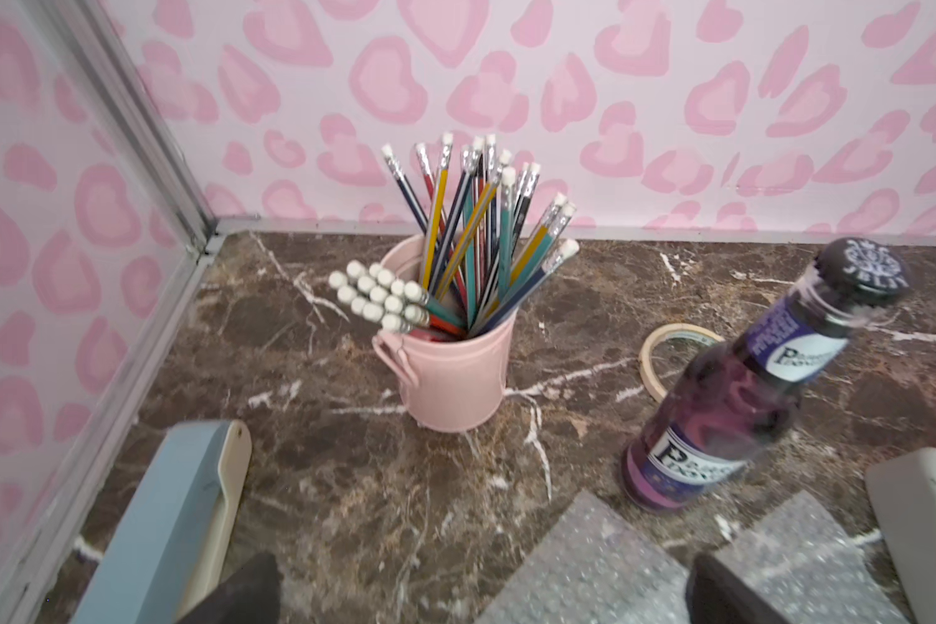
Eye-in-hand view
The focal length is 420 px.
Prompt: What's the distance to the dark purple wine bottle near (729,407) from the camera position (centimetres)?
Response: Maybe 19.4 centimetres.

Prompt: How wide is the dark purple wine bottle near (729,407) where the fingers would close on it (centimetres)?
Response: About 4.1 centimetres, judging by the image.

